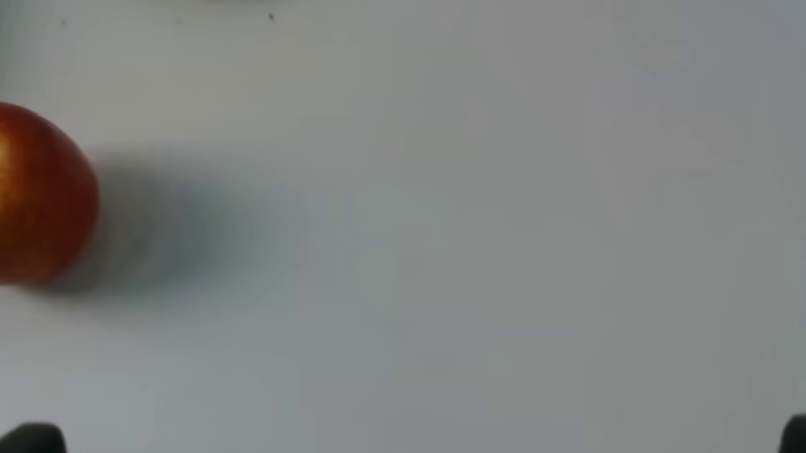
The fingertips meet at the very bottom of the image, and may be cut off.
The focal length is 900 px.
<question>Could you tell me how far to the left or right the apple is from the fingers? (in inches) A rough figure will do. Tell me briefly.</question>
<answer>From here, 6 inches left.</answer>
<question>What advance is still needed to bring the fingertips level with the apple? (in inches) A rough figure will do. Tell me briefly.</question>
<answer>Close to 10 inches.</answer>
